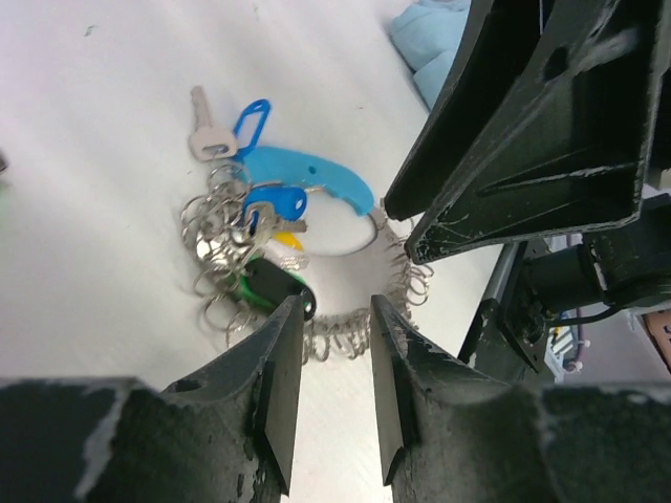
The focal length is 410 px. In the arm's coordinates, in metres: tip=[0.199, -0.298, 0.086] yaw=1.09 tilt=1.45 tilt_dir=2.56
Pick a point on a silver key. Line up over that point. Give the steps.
Silver key: at (213, 141)
Spot straight below the gripper: (235, 352)
Error right in the image ~ -0.033 m
Error up in the image ~ 0.117 m
Image right, in the arm's axes = (cos(yaw), sin(yaw)) = (cos(1.09), sin(1.09)) = (0.462, 0.887)
Image up, in the arm's axes = (-sin(yaw), cos(yaw)) = (-0.887, 0.462)
Move = error right * image right + error up * image up = -0.033 * (0.462, 0.887) + 0.117 * (-0.887, 0.462) = (-0.119, 0.025) m
Goal = tip + move = (0.199, -0.298) + (-0.119, 0.025) = (0.080, -0.273) m
Length of the move = sqrt((-0.119)**2 + 0.025**2) = 0.122 m
Lined up before moving (within 0.02 m)? 0.122 >= 0.02, so no
